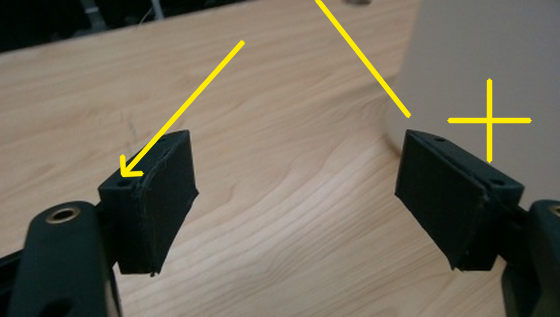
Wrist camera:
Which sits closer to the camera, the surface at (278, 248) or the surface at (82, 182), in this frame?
The surface at (278, 248).
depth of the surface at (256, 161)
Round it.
0.24 m.
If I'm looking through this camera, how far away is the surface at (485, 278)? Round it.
0.18 m.
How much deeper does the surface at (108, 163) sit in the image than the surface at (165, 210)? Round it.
0.16 m.
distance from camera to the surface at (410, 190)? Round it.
0.10 m.
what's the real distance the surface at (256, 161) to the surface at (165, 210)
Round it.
0.17 m.
